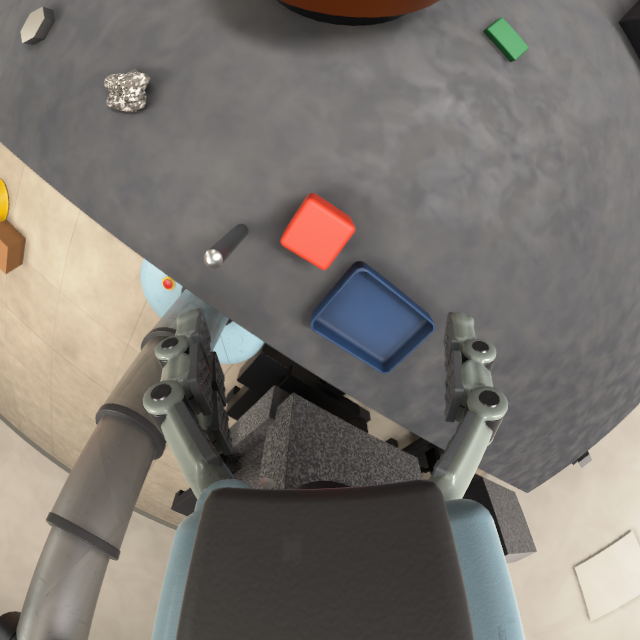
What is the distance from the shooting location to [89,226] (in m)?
0.981

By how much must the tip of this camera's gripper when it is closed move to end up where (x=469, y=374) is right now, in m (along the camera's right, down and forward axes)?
(0.050, 0.012, -0.047)

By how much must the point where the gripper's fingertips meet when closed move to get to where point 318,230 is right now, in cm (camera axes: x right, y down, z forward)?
(-0.6, -8.4, 9.9)

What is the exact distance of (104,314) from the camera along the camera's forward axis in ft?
3.962

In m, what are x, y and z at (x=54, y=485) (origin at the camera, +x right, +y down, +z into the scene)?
(-3.087, 1.924, 2.080)

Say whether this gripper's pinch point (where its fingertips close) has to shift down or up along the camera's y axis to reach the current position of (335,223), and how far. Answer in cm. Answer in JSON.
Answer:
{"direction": "up", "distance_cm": 8.9}

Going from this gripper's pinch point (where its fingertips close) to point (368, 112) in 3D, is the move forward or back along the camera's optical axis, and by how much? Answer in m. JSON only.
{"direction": "forward", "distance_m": 0.085}

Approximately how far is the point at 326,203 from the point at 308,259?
55 millimetres

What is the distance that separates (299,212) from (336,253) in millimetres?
48

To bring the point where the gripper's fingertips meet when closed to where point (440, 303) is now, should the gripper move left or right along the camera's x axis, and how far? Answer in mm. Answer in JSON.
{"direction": "right", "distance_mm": 140}

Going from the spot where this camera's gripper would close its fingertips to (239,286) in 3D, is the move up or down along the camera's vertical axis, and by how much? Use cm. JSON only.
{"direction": "up", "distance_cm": 4.6}

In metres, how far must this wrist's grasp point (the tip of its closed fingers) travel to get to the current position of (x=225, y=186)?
0.212

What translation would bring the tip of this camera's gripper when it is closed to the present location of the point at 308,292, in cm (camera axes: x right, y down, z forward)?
(-1.7, -3.9, 18.4)

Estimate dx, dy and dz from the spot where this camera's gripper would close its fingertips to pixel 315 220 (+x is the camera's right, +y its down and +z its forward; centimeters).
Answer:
(-0.8, -9.2, 9.4)

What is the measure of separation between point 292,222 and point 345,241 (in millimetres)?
48

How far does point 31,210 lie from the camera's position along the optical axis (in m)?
0.902

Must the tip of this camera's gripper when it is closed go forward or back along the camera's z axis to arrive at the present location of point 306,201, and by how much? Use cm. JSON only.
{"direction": "forward", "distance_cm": 8.8}

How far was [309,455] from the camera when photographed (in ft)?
2.156

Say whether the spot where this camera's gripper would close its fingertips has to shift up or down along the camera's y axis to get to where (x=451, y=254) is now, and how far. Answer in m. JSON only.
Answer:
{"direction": "up", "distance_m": 0.081}

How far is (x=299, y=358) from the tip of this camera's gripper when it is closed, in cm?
23.7
